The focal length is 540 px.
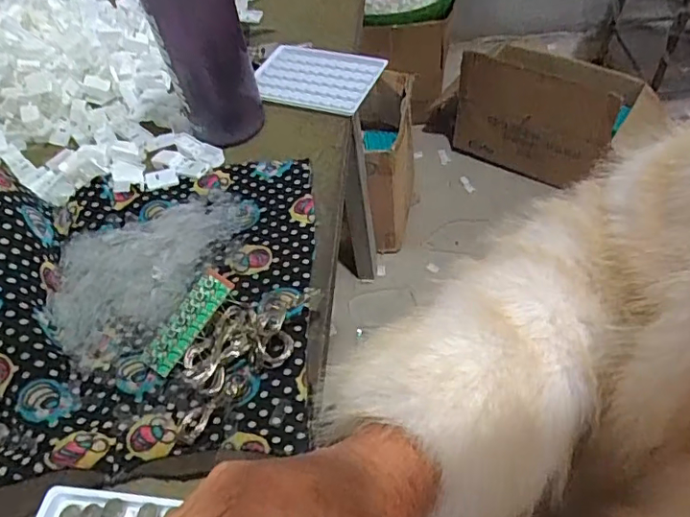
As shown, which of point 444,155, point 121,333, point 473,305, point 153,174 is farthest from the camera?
point 444,155

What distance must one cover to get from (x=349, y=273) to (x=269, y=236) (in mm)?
854

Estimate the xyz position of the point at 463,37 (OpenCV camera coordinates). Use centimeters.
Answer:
(39.0, -72.5, 177.3)

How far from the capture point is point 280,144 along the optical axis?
55.4cm

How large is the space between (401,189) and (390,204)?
0.04 metres

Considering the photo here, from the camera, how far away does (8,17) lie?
1.880 ft

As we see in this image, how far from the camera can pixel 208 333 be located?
369mm

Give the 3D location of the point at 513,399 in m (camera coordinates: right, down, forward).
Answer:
(0.077, 0.064, 0.245)

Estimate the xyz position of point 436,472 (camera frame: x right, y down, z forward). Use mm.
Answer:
(39, 91, 230)

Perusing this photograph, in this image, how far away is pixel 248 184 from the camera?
0.47 metres

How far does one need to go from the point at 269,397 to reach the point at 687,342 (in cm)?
23.0

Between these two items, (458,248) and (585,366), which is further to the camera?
(458,248)

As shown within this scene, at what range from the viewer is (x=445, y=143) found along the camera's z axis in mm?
1529

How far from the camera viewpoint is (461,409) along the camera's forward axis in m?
0.24

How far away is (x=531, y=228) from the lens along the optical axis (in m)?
0.33

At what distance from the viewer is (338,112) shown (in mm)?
530

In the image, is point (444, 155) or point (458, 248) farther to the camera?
point (444, 155)

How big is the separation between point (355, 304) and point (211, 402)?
90.4 centimetres

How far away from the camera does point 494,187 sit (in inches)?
58.51

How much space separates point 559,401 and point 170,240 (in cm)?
31.0

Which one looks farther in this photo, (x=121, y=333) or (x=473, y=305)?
(x=121, y=333)

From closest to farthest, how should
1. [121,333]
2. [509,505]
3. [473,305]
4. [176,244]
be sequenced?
[509,505] → [473,305] → [121,333] → [176,244]

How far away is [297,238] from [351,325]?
2.624 feet
